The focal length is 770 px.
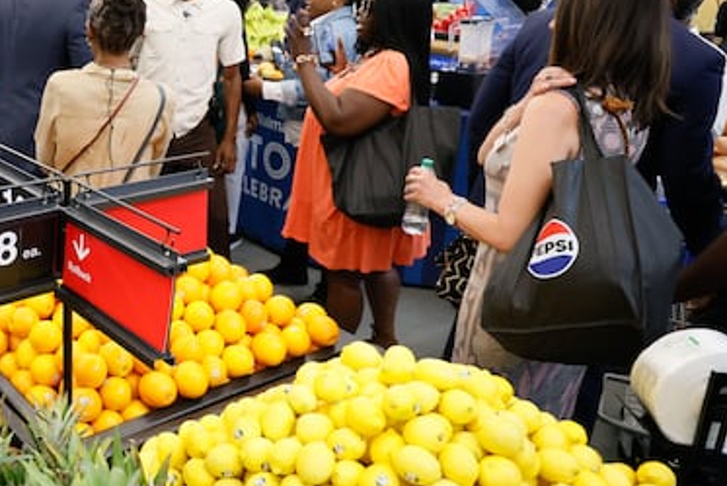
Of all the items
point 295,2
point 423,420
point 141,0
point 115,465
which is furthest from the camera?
point 295,2

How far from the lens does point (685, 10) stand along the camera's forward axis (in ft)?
8.61

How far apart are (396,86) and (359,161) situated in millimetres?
311

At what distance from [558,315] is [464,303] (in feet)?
1.78

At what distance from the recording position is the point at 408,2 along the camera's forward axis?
9.31 ft

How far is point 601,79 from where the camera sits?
1881 millimetres

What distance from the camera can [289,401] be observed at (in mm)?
1551

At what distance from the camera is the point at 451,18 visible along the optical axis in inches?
231

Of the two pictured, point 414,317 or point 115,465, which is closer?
point 115,465

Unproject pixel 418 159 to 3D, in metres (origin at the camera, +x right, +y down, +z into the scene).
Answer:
(0.20, -0.31, 2.86)

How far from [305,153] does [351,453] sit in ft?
6.79

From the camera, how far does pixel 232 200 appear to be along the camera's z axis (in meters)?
4.82

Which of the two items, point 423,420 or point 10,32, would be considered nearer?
point 423,420

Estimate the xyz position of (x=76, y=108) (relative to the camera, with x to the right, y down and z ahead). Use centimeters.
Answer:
(-96, -45, 252)

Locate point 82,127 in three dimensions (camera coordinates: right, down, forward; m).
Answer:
(-0.95, -0.39, 2.54)

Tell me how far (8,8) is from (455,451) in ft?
8.96

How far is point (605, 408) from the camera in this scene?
3.32 meters

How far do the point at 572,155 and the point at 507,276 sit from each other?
332 millimetres

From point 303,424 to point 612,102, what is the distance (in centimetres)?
106

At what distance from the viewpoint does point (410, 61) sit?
292 centimetres

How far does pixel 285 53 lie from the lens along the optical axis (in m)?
5.62

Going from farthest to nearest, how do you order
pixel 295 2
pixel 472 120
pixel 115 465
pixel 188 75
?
pixel 295 2 > pixel 188 75 > pixel 472 120 > pixel 115 465

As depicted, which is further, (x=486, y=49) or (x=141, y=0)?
(x=486, y=49)
